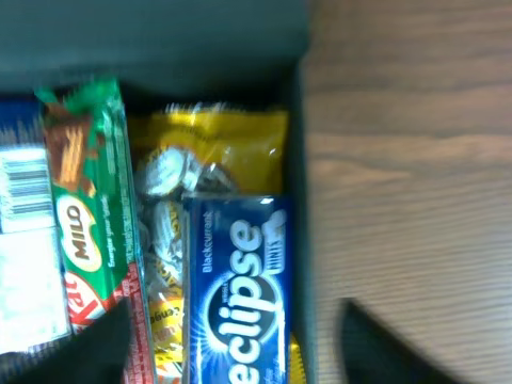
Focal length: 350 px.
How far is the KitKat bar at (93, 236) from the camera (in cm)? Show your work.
True span ≈ 2.7 cm
Endpoints: (60, 241), (136, 230)
Apparent span = √((136 - 60)² + (241 - 230)²) = 77 px
Depth = focal length × true span / apparent span = 350 × 2.7 / 77 = 12.3 cm
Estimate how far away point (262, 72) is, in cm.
12.7
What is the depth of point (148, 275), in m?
0.15
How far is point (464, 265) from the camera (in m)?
0.21
